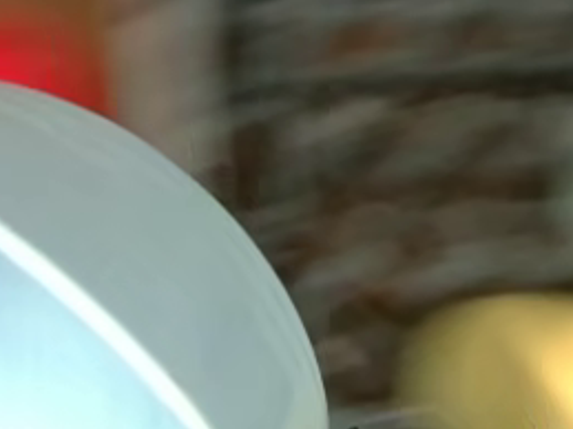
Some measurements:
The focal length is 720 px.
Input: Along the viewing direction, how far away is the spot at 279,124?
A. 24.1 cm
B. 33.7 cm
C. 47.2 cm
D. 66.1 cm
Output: B
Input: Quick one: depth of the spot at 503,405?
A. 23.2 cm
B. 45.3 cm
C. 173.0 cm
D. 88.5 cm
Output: A
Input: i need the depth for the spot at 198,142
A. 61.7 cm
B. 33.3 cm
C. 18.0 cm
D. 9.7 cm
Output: B
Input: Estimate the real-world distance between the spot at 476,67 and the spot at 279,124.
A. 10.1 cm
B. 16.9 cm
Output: A
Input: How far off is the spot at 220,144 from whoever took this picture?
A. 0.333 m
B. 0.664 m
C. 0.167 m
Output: A
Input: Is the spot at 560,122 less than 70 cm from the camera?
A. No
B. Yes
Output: B
